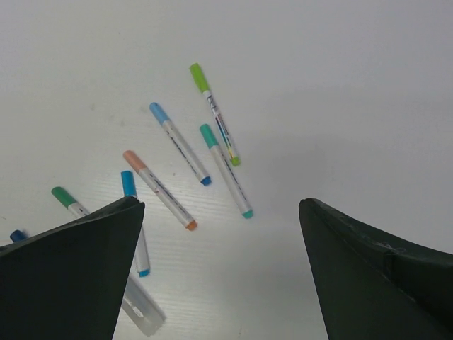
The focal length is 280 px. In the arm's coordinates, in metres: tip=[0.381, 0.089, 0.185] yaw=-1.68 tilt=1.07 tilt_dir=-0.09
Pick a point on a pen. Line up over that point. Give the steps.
Pen: at (200, 81)
Where the gripper would land: (226, 214)
Offset right in the image ≈ -0.033 m
Offset up in the image ≈ 0.165 m
Image right, in the arm's axes = (cos(yaw), sin(yaw)) = (cos(-1.68), sin(-1.68)) = (-0.109, -0.994)
Image up, in the arm's axes = (-sin(yaw), cos(yaw)) = (0.994, -0.109)
Move = offset right · image right + offset up · image up = -0.033 · (-0.109, -0.994) + 0.165 · (0.994, -0.109) = (0.168, 0.015) m
Goal = tip + move = (0.381, 0.089) + (0.168, 0.015) = (0.549, 0.104) m
Length of the move = √(0.168² + 0.015²) = 0.169 m
Lined up before the move (within 0.02 m)? 0.169 ≥ 0.02, so no
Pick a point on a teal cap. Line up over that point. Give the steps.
Teal cap: at (205, 129)
Where the gripper would land: (226, 214)
Offset right in the image ≈ -0.025 m
Offset up in the image ≈ 0.102 m
Image right, in the arm's axes = (cos(yaw), sin(yaw)) = (cos(-1.68), sin(-1.68)) = (-0.109, -0.994)
Image up, in the arm's axes = (-sin(yaw), cos(yaw)) = (0.994, -0.109)
Move = offset right · image right + offset up · image up = -0.025 · (-0.109, -0.994) + 0.102 · (0.994, -0.109) = (0.104, 0.014) m
Goal = tip + move = (0.381, 0.089) + (0.104, 0.014) = (0.485, 0.103) m
Length of the move = √(0.104² + 0.014²) = 0.105 m
Lined up before the move (within 0.02 m)? 0.105 ≥ 0.02, so no
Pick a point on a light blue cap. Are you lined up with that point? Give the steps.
Light blue cap: at (158, 111)
Where the gripper would land: (226, 214)
Offset right in the image ≈ -0.085 m
Offset up in the image ≈ 0.124 m
Image right, in the arm's axes = (cos(yaw), sin(yaw)) = (cos(-1.68), sin(-1.68)) = (-0.109, -0.994)
Image up, in the arm's axes = (-sin(yaw), cos(yaw)) = (0.994, -0.109)
Move = offset right · image right + offset up · image up = -0.085 · (-0.109, -0.994) + 0.124 · (0.994, -0.109) = (0.133, 0.071) m
Goal = tip + move = (0.381, 0.089) + (0.133, 0.071) = (0.514, 0.160) m
Length of the move = √(0.133² + 0.071²) = 0.151 m
Lined up (within 0.02 m)? 0.151 ≥ 0.02, so no
